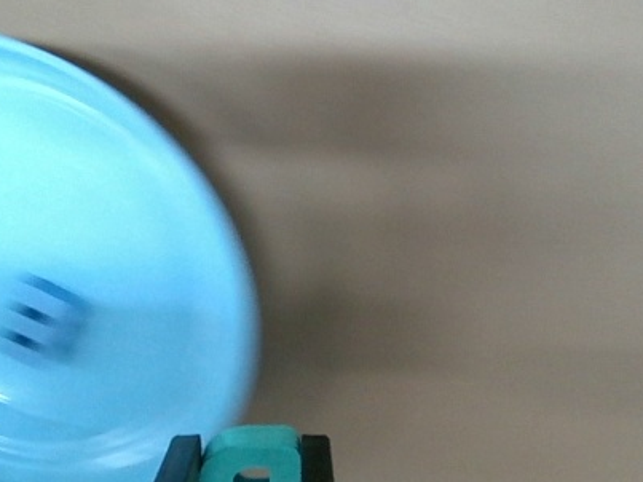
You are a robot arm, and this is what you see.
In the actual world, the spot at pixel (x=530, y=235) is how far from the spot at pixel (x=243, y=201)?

105 millimetres

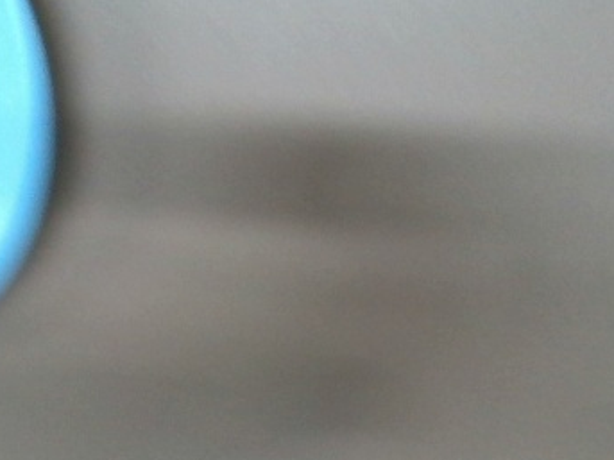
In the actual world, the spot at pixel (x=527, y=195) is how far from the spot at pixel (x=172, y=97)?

127 millimetres

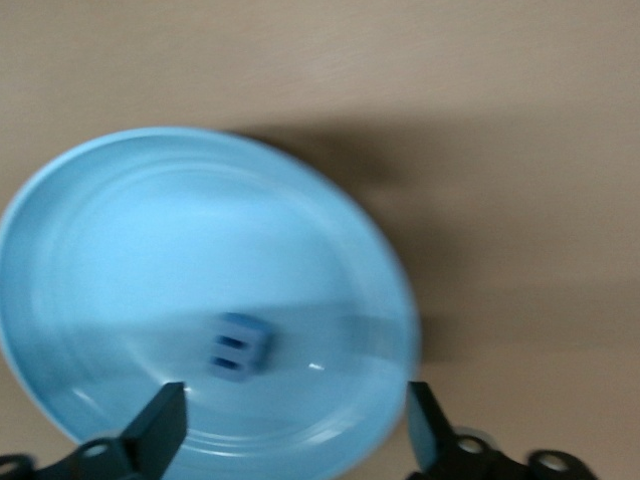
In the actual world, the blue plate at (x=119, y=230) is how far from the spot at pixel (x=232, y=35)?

102 millimetres

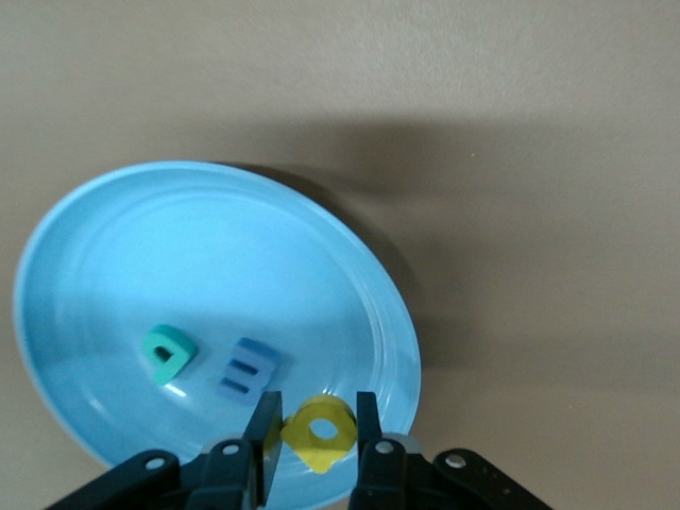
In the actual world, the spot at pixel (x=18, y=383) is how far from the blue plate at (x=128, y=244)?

129 millimetres

